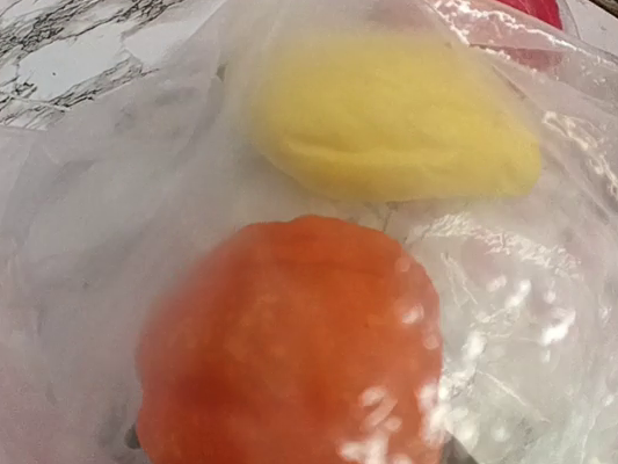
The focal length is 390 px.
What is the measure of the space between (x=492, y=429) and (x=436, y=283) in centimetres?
6.0

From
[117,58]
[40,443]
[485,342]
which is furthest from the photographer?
[117,58]

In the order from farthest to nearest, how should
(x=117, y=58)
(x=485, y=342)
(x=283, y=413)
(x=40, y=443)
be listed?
(x=117, y=58)
(x=485, y=342)
(x=40, y=443)
(x=283, y=413)

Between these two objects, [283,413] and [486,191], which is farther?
[486,191]

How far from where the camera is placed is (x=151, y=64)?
0.156 meters

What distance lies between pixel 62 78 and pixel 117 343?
124 millimetres

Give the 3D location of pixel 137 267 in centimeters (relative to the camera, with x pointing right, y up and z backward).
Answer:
(-5.9, -1.2, -12.5)

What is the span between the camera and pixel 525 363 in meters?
0.132

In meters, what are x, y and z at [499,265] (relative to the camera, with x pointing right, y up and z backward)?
(0.077, -0.013, -0.145)

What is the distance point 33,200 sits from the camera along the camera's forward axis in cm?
12.6

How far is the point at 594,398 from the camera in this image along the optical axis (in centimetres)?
13.1

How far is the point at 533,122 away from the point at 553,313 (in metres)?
0.099

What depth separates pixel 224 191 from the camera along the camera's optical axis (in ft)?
0.459

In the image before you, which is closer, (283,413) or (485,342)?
(283,413)

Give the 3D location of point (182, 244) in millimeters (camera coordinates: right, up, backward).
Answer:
(-44, -4, -131)

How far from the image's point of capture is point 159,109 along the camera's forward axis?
5.83 inches

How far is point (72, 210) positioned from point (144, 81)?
6.4 cm

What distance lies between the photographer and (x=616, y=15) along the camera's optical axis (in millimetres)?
126

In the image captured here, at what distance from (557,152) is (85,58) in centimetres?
23.9

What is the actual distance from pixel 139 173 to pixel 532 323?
0.544 ft

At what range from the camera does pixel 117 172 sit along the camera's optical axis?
136 mm

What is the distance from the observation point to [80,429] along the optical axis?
4.04 inches

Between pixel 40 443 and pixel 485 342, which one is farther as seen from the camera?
pixel 485 342
